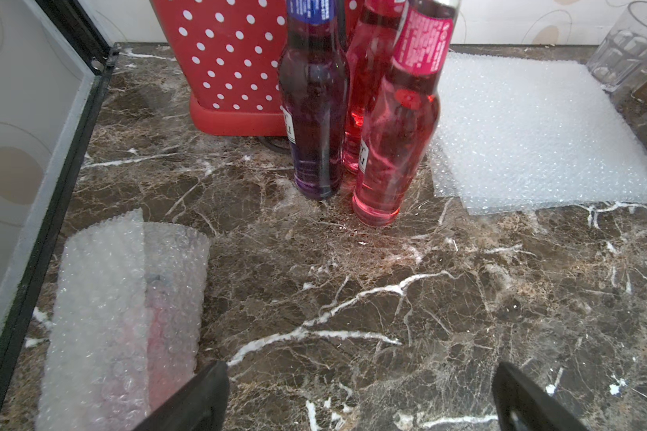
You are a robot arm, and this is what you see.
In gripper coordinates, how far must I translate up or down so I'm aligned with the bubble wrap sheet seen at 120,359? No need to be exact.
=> Down by 2 inches.
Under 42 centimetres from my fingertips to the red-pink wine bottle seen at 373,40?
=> Yes.
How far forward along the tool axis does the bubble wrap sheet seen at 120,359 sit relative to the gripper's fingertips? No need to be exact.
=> Roughly 2 inches.
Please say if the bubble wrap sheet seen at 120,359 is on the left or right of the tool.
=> Left.
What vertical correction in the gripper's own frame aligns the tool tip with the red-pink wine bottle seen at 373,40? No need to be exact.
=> Up by 4 inches.
